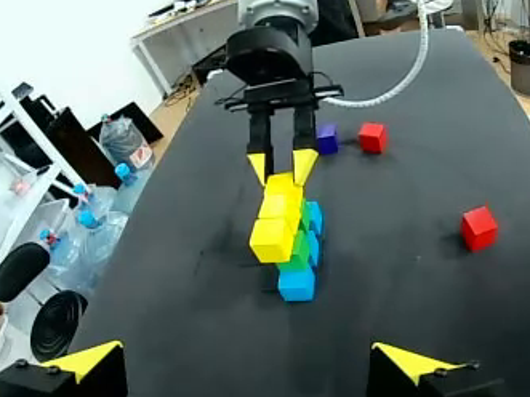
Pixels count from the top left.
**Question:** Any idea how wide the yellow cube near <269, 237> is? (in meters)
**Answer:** roughly 0.038 m

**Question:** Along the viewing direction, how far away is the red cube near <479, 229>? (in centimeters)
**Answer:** roughly 27.9 cm

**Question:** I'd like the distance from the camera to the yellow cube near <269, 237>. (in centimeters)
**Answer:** roughly 30.5 cm

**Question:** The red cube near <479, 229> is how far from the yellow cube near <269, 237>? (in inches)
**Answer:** roughly 8.4 in

